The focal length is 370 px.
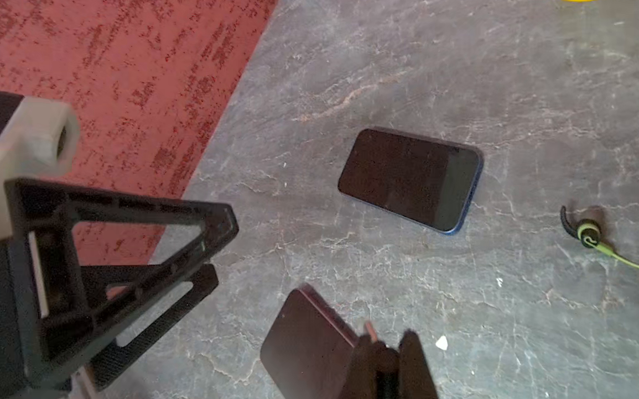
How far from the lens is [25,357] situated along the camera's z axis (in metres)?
0.134

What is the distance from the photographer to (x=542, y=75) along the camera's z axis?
11.02 inches

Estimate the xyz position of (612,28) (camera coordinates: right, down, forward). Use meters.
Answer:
(0.232, -0.126, 0.249)

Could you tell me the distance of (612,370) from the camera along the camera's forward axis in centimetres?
20.0

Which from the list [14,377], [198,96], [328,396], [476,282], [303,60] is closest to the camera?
[14,377]

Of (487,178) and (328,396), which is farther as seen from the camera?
(328,396)

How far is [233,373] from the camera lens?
1.394ft

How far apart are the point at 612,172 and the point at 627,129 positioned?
32 millimetres

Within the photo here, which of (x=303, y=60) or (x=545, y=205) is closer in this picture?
(x=545, y=205)

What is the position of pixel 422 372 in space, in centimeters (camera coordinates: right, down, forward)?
(2.3, 3.4, 8.3)

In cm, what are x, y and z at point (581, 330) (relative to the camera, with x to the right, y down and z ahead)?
(16.0, 7.4, 21.5)

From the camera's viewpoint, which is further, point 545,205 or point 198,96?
point 198,96

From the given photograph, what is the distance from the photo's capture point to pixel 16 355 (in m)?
0.135

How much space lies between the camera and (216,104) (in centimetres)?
72.2

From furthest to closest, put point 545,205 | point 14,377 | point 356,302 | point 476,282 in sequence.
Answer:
point 356,302, point 476,282, point 545,205, point 14,377

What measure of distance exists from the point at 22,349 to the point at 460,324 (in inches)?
9.37

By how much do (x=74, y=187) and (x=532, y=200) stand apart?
0.268 m

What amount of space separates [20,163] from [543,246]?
0.305m

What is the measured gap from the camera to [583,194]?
234 mm

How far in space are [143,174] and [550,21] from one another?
0.627 m

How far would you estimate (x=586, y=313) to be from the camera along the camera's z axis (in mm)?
216

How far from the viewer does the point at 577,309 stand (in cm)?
22.0

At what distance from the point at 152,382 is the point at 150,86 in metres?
0.407
